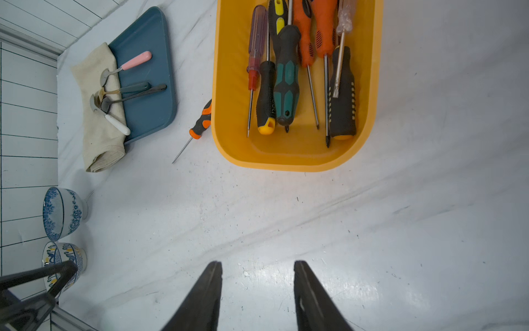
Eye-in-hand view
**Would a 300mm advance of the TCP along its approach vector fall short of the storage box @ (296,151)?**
no

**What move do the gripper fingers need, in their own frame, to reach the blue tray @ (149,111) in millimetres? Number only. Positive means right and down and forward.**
-216, -14, +309

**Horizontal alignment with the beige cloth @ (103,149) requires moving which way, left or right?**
left

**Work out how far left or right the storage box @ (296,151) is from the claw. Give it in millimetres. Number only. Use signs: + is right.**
+49

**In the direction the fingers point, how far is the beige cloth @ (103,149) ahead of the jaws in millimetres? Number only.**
274

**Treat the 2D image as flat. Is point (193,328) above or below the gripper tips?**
below

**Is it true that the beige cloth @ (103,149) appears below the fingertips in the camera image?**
no

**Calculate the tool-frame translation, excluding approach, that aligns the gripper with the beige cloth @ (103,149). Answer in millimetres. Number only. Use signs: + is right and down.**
-304, +49

